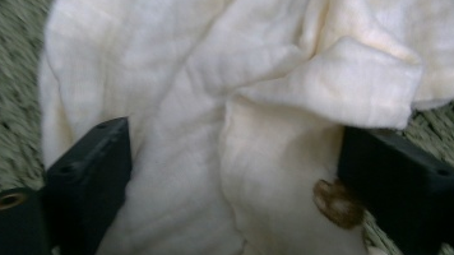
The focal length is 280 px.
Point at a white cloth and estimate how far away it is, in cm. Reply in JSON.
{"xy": [246, 55], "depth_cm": 9.1}
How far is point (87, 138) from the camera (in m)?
0.08
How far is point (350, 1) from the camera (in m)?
0.08
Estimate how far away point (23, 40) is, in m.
0.13
